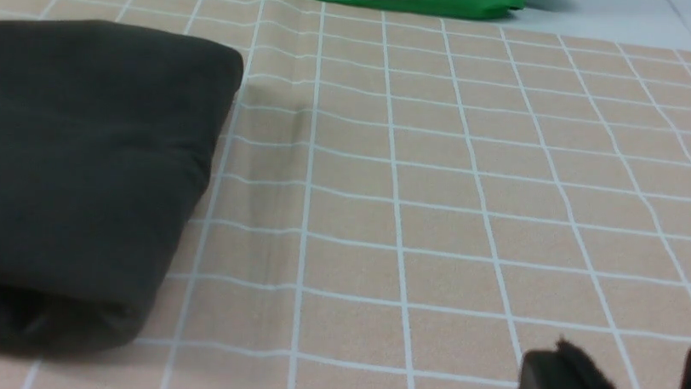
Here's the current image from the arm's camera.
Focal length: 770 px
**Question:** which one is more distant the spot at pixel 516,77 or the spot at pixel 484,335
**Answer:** the spot at pixel 516,77

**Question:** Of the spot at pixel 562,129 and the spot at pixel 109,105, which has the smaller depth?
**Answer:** the spot at pixel 109,105

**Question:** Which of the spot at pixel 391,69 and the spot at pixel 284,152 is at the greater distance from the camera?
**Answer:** the spot at pixel 391,69

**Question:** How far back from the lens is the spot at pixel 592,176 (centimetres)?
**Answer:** 45.8 centimeters

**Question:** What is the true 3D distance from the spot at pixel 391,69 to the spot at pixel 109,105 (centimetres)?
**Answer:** 25.3 centimeters

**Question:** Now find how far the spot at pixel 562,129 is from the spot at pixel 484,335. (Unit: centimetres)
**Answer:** 21.7 centimeters

